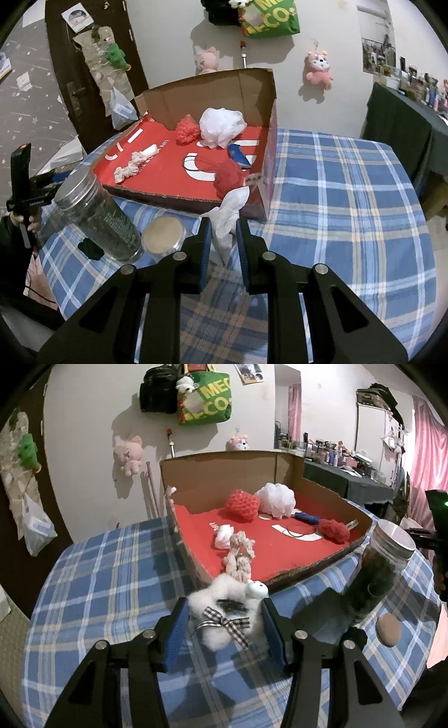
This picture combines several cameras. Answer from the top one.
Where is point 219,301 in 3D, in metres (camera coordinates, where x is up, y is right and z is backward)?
(-0.123, -0.003, -0.141)

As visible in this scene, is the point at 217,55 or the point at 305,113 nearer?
the point at 217,55

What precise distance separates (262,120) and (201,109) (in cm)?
15.3

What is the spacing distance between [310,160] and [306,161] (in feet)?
0.035

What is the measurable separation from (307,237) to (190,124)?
0.316 metres

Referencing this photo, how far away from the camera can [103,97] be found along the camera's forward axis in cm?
94.8

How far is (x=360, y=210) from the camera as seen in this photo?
0.175m

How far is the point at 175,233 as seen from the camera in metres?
0.125

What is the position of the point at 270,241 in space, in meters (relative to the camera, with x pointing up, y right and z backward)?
(-0.072, 0.055, -0.183)

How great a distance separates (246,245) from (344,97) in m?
1.282

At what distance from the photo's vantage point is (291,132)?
353 mm

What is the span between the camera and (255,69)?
30.2cm

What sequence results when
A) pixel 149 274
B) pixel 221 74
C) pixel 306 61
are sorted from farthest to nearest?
pixel 306 61 → pixel 221 74 → pixel 149 274

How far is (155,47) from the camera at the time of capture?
1.071m

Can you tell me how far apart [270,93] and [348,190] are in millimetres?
248

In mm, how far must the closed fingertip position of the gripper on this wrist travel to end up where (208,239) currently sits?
29

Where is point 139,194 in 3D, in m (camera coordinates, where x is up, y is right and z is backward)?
(-0.022, -0.121, -0.232)

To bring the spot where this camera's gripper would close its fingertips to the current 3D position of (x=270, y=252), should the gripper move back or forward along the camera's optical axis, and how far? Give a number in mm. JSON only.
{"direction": "back", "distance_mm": 50}

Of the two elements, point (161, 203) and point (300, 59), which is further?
point (300, 59)

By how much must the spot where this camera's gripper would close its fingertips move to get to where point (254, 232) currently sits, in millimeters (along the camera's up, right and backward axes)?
(-28, 37, -67)

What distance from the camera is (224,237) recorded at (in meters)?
0.127

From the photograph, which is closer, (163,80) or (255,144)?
(255,144)

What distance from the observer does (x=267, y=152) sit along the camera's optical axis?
191mm

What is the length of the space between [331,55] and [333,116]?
17.72 inches

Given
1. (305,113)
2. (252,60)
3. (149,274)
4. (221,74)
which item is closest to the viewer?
(149,274)

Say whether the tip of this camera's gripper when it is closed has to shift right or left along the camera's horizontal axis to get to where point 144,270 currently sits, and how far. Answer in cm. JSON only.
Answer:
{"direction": "left", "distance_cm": 4.0}

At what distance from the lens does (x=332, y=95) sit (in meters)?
0.906
